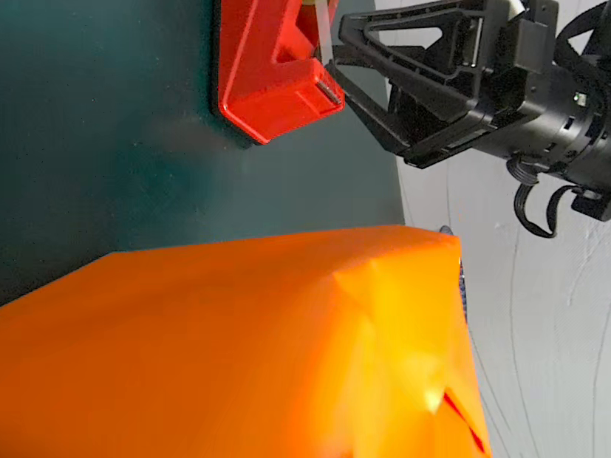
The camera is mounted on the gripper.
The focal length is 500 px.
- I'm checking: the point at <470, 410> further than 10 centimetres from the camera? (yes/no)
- Yes
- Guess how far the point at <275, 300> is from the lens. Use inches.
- 4.3 inches
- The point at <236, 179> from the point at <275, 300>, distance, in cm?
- 22.3 centimetres
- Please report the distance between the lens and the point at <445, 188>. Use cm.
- 69.8 centimetres
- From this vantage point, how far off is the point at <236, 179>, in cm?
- 32.4 centimetres
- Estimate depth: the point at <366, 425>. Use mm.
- 105 millimetres
